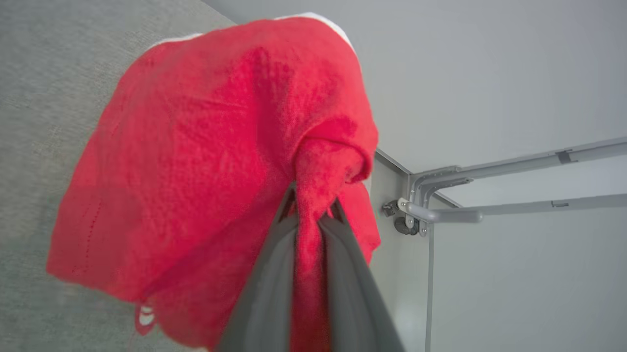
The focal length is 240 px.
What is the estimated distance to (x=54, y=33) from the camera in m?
0.149

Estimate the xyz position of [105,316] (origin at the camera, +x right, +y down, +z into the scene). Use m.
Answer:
(-0.123, 0.086, 0.136)

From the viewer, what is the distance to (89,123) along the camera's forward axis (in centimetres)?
15.0

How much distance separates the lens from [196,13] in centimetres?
23.4

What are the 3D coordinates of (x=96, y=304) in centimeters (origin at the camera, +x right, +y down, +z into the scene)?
(-12.7, 7.8, 13.4)

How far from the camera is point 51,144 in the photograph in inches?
5.35

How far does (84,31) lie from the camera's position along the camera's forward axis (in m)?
0.160

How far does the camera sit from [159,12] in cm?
20.4

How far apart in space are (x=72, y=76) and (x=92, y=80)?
0.035ft

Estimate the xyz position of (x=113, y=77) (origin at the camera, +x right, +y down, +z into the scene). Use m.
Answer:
(-0.141, -0.067, 0.165)

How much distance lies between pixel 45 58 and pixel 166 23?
0.094m

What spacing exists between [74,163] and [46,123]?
0.027 meters

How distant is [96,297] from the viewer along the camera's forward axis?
13.5cm

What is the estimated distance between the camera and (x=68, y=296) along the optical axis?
0.127 metres

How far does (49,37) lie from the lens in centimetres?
14.6
